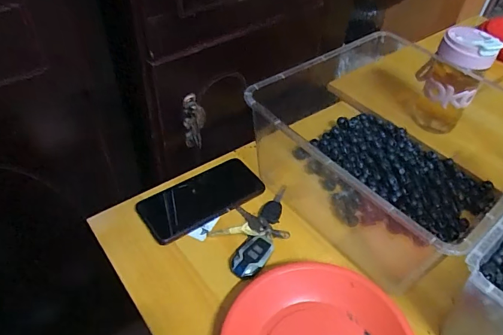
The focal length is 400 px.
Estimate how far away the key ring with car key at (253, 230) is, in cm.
51.3
